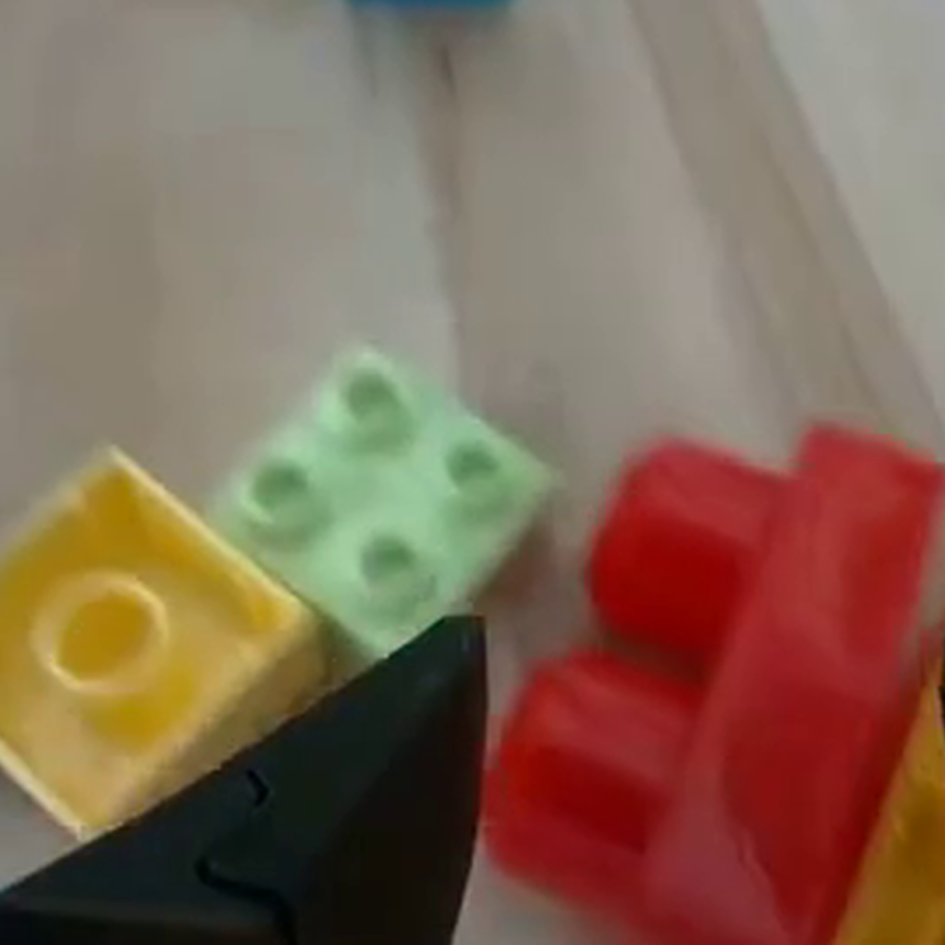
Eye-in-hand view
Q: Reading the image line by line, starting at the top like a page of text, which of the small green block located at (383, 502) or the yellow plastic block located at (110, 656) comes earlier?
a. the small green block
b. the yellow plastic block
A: a. the small green block
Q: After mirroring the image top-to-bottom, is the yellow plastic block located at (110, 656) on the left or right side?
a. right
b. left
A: b. left
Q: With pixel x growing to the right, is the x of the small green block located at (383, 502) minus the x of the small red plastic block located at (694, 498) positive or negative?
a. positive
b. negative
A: b. negative
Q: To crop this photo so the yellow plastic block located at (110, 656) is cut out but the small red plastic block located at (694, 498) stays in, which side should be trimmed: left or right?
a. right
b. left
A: b. left
